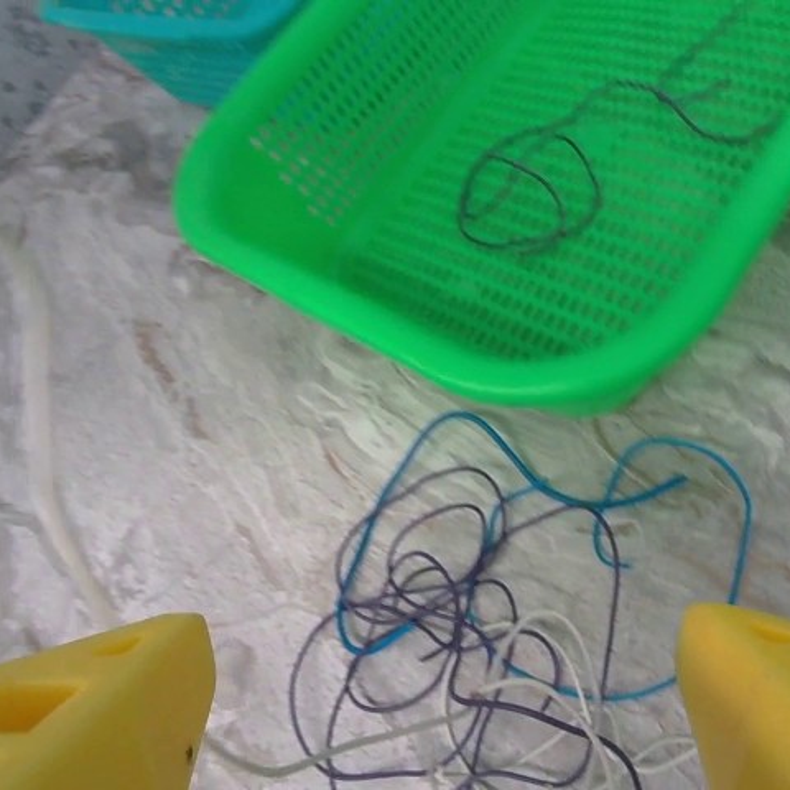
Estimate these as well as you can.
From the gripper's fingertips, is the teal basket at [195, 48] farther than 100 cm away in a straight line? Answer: No
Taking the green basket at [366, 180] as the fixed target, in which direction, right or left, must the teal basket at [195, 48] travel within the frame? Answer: right
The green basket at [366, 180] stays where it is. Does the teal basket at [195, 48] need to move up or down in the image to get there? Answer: down
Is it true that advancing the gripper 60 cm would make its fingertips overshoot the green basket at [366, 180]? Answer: Yes
